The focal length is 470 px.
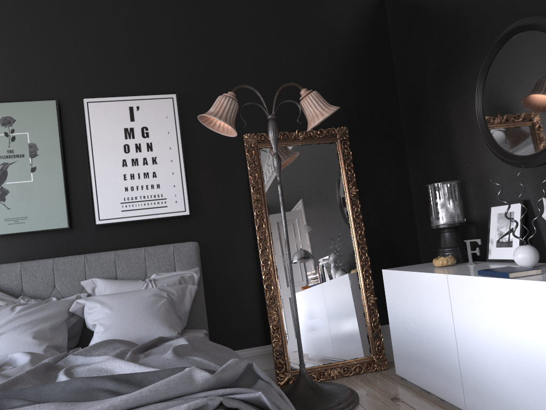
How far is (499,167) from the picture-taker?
3.32 metres

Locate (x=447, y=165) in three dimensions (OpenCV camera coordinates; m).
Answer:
(1.45, -0.40, 3.92)

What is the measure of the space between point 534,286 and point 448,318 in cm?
81

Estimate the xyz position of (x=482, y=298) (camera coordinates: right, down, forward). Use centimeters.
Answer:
(116, 46, 261)

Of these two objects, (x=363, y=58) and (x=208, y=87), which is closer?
(x=208, y=87)

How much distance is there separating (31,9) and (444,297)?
12.9 ft

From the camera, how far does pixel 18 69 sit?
153 inches

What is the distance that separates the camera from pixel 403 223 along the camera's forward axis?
4491 millimetres

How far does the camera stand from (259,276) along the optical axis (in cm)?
416

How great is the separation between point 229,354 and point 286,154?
1.97 metres

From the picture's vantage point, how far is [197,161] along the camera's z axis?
413cm

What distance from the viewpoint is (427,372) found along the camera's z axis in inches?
130

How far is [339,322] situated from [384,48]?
264cm

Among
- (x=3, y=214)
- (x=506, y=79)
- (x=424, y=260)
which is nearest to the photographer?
(x=506, y=79)

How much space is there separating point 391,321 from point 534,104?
188 cm

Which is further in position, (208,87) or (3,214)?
(208,87)

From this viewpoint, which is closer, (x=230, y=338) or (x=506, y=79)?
(x=506, y=79)

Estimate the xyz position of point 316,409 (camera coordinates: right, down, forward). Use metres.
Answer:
(0.30, 1.31, 3.18)

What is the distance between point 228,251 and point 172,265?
1.70 ft

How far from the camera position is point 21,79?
388 cm

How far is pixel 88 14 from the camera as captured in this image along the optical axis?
4034 mm

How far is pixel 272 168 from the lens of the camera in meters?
4.21

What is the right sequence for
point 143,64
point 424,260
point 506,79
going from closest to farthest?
point 506,79 < point 143,64 < point 424,260
